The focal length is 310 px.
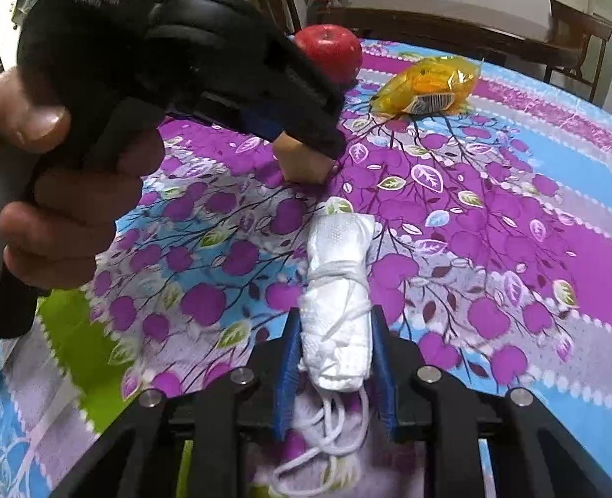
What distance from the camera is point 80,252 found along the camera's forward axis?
101 millimetres

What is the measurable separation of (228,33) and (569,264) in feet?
0.666

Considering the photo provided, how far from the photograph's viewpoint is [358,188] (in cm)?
19.2

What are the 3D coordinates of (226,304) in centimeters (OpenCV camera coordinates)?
(-4.0, 2.7, 14.9)

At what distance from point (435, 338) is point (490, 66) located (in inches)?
17.59

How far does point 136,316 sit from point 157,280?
25 mm

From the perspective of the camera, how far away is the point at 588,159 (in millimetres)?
192

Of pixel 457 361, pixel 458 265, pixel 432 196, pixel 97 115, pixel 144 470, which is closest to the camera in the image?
pixel 144 470

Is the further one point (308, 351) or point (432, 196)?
point (432, 196)

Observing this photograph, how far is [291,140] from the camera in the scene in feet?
0.598

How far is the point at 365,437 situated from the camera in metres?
0.101

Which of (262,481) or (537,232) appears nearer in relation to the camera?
(262,481)

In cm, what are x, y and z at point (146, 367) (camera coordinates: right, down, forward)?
(-8.0, 5.8, 13.0)

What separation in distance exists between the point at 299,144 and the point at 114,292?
0.146 meters

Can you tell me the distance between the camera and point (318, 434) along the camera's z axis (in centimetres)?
10.4

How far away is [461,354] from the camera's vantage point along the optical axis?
11.6 cm

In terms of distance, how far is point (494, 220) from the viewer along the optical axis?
0.161 meters

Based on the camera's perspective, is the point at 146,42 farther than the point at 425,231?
No

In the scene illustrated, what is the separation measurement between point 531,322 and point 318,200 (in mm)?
139

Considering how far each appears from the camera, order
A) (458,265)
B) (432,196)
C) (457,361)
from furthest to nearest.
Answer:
(432,196), (458,265), (457,361)

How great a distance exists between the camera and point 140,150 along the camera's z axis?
105 mm

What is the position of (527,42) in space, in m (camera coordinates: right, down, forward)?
(0.635, -0.619, 0.577)

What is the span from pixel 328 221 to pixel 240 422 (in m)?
0.104
